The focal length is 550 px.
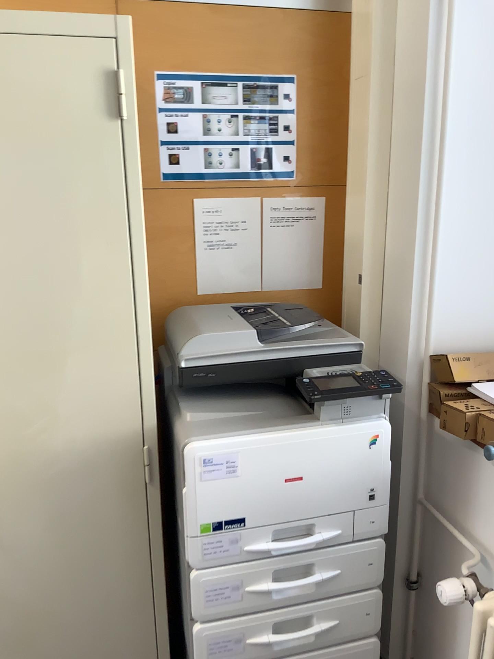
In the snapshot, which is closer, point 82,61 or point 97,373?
point 82,61

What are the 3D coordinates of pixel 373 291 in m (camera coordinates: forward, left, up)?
(1.60, -0.37, 0.09)

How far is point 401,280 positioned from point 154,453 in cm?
79

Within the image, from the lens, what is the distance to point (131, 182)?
44.2 inches

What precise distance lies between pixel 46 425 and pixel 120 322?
277 mm

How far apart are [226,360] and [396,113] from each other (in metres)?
0.78

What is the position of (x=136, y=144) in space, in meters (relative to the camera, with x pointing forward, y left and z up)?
(1.15, 0.23, 0.38)

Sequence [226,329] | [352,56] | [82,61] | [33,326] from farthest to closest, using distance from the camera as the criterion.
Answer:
[352,56], [226,329], [33,326], [82,61]

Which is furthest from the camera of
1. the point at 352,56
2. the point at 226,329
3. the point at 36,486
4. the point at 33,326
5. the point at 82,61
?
the point at 352,56

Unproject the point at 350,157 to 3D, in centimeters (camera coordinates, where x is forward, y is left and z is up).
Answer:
(166, -31, 50)

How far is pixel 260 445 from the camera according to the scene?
119 cm

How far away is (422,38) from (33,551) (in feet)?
4.98

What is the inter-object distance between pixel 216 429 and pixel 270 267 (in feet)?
2.33

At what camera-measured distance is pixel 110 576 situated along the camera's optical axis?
4.30 ft

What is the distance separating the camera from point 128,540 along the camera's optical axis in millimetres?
1311

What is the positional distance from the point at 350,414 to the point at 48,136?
87 cm

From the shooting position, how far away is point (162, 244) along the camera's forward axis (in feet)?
5.45

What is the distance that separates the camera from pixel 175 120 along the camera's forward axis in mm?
1584

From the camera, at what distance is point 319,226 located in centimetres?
178

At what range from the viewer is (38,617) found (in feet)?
4.29

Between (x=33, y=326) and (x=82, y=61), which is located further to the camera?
(x=33, y=326)

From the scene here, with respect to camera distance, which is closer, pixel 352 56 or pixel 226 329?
pixel 226 329

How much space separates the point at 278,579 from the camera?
131cm
